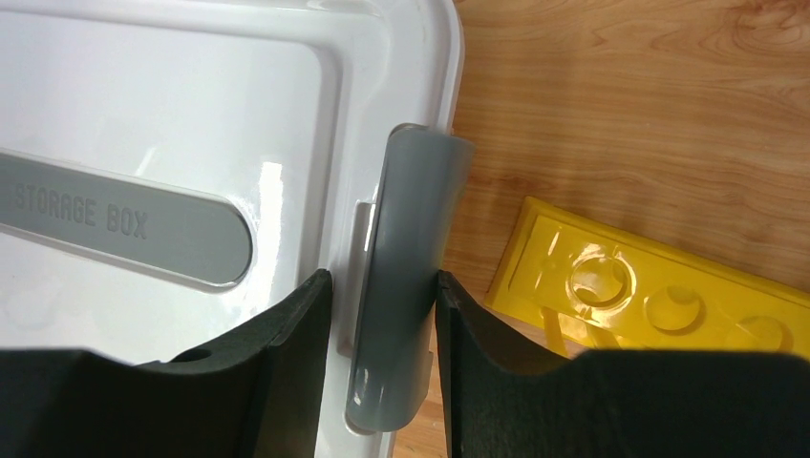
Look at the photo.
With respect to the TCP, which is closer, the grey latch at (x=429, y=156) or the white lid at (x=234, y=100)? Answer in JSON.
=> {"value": "grey latch"}
